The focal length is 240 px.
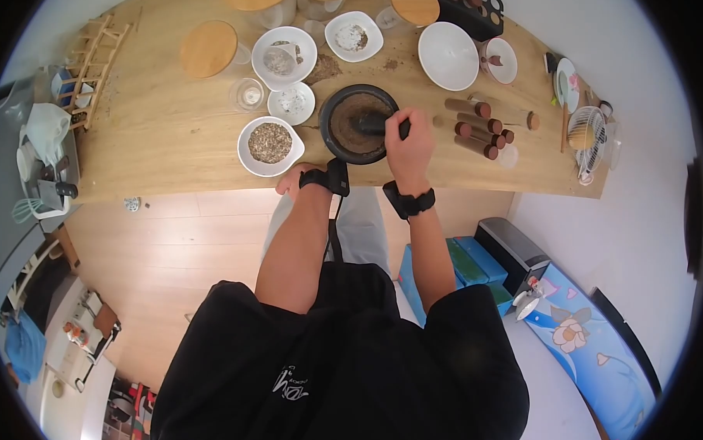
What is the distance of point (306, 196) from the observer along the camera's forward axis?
1.224 feet

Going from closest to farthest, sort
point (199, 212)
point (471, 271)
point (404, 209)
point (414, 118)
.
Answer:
point (414, 118), point (404, 209), point (199, 212), point (471, 271)

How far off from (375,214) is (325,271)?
0.317 meters

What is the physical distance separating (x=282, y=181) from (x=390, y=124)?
245 millimetres

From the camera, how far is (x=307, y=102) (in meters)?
0.406

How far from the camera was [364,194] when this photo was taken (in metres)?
0.824

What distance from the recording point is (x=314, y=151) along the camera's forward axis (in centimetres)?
46.4

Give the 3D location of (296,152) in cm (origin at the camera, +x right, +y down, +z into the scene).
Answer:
(-9.8, -12.3, 41.3)

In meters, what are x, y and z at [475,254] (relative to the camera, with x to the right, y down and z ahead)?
(0.939, 0.260, 1.620)

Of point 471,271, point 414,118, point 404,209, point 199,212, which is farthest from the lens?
point 471,271

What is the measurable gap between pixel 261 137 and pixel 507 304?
1.636 m

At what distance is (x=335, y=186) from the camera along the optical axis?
1.294 ft

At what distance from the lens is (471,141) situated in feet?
1.577

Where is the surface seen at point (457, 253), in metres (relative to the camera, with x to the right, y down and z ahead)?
(0.803, 0.251, 1.659)

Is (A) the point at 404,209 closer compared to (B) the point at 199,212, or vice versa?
(A) the point at 404,209

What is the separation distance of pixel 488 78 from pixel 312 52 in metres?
0.441

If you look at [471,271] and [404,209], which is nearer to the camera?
[404,209]

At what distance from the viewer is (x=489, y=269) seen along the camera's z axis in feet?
4.680

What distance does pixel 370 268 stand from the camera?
541 mm

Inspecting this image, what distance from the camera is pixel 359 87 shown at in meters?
0.339

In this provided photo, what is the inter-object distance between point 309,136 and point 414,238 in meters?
0.278

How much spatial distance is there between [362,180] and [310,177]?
0.152 meters

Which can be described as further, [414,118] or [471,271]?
[471,271]
